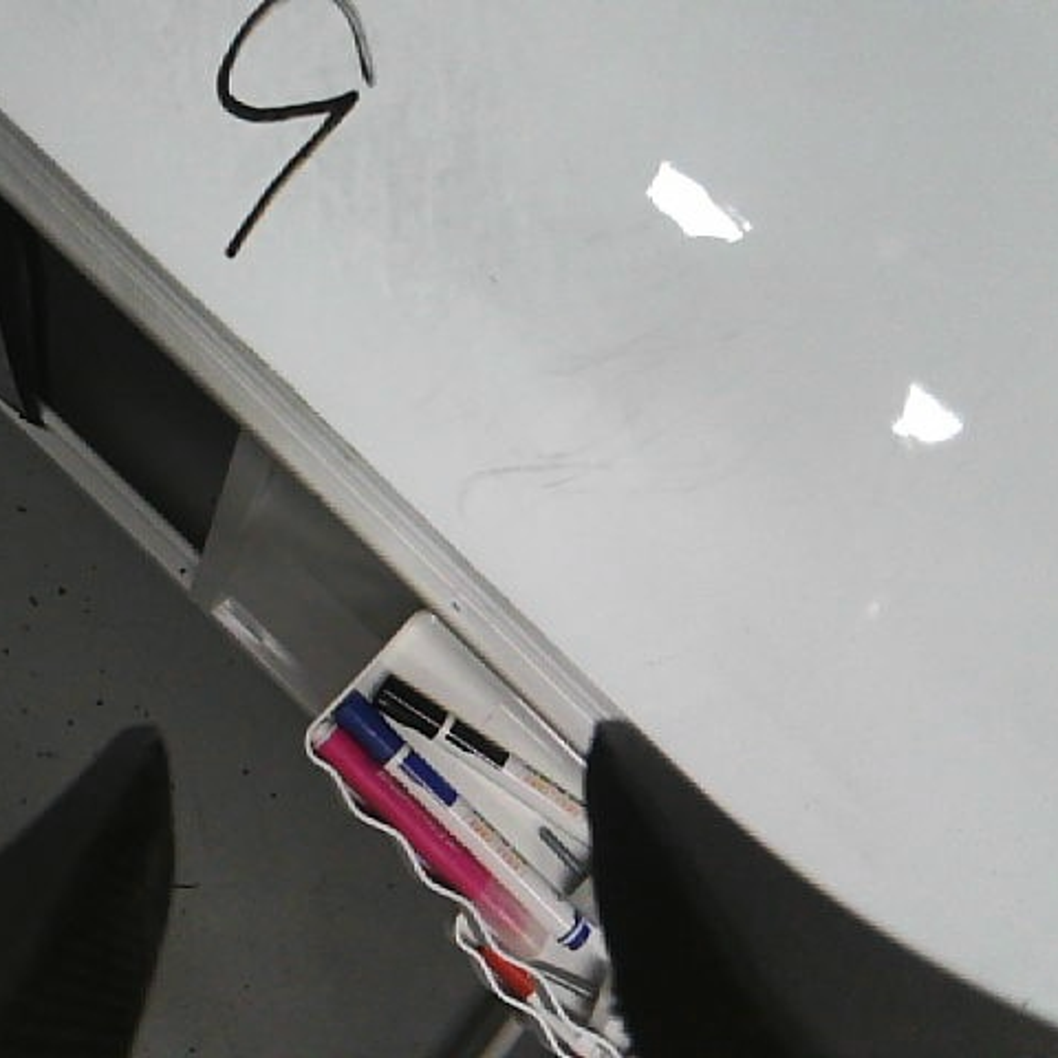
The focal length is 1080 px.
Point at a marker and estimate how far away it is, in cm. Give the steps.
Pixel: (358, 717)
Endpoints: (341, 700), (598, 958)
Size in the image = sqrt((598 - 341)^2 + (958 - 700)^2) = 364 px
Actual size: about 15.6 cm
Depth = focal length * actual size / size in the image = 1080 * 15.6 / 364 = 46.3 cm
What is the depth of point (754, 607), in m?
0.303
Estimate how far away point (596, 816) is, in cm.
11.3
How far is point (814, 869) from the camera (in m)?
0.322
